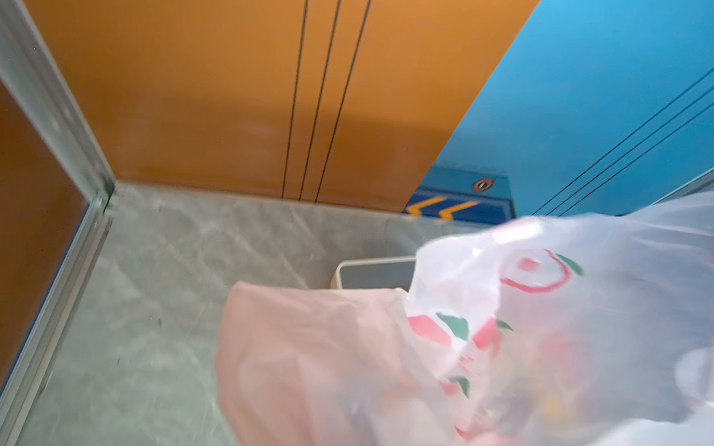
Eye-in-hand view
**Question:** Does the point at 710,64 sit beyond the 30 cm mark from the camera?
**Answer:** yes

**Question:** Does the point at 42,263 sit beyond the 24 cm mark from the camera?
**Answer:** yes

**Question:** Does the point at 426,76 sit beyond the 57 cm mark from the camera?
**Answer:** no

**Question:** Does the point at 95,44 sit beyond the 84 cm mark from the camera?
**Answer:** no

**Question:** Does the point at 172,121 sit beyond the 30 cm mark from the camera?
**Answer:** yes

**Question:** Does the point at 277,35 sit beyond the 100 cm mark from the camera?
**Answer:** no

